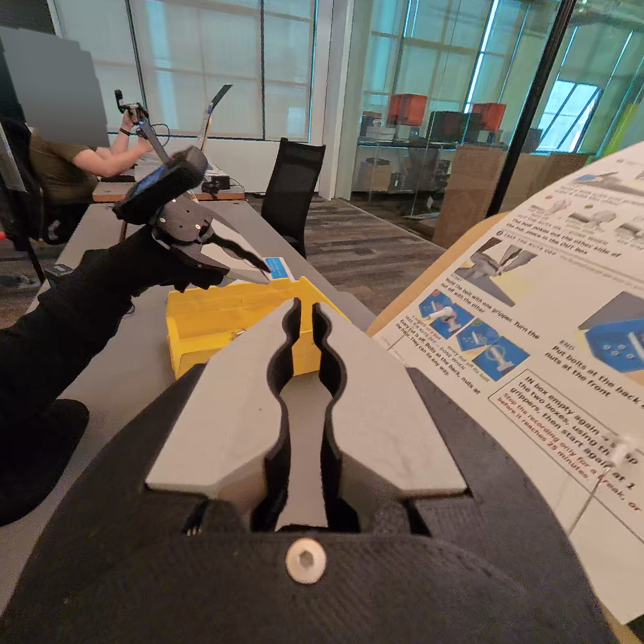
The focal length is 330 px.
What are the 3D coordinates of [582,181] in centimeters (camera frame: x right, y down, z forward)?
(26.8, -14.4, 36.2)

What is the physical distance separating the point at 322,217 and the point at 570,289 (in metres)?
4.346

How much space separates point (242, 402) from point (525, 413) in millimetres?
258

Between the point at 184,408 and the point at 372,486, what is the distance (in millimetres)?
48

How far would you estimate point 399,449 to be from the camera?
71 millimetres

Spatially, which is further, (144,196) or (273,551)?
(144,196)

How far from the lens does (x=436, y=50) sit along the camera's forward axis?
4.922 metres

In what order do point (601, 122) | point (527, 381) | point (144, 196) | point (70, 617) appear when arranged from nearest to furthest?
point (70, 617)
point (527, 381)
point (144, 196)
point (601, 122)

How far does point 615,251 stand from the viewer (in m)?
0.288

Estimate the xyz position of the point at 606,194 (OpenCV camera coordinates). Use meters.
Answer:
(0.270, -0.121, 0.335)

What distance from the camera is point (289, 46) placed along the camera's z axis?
447.7cm

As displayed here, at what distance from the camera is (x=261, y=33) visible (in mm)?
4295

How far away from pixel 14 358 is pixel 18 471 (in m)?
0.136

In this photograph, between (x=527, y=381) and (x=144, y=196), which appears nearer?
(x=527, y=381)

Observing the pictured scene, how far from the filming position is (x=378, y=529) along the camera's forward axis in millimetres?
56

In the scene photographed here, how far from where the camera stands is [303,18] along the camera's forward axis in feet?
14.417

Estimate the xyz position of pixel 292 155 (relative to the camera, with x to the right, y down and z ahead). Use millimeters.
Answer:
(-159, -851, 1717)

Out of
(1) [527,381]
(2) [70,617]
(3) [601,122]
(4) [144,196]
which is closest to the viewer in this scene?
(2) [70,617]

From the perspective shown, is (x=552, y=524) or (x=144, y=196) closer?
(x=552, y=524)

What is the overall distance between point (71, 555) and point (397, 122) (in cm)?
591.4

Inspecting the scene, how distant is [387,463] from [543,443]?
0.772ft

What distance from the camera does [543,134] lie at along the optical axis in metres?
4.089

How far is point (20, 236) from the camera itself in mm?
1642
